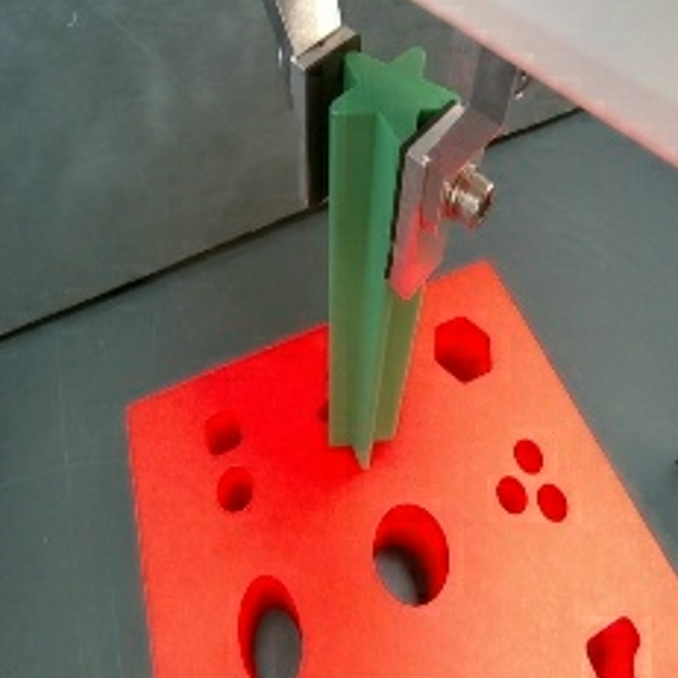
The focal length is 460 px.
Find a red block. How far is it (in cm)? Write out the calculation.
Location: (526, 544)
Edge pixels: (133, 475), (614, 475)
Size in the image = 614 - 133 = 481 px
Actual size ≈ 24.4 cm
Depth = focal length · actual size / size in the image = 460 · 24.4 / 481 = 23.3 cm
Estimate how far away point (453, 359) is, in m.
0.296
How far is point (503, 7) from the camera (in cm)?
7.1
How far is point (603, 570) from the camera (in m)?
0.213
